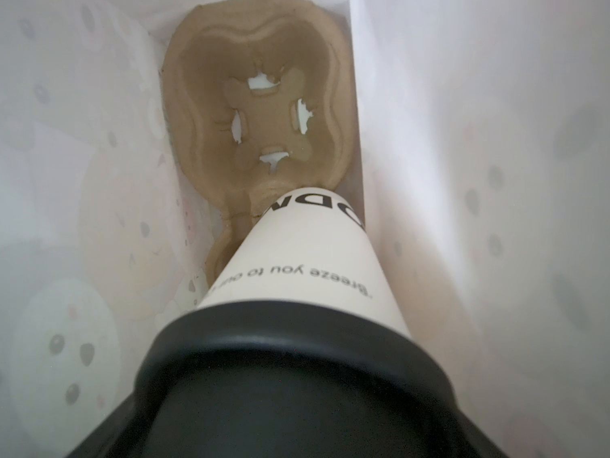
**sideways offset the brown pulp carrier at 263,111 vs gripper
No need to be exact.**
Left by 2 centimeters

**How much further along its pointing direction must the tool tip go to reach the level of the brown pulp carrier at 263,111?
a: 14 centimeters
b: 28 centimeters
c: 3 centimeters
d: 7 centimeters**
a

**Check whether the end effector's approach axis comes within 2 centimeters of the white cup at 305,258.
a: Yes
b: No**
b

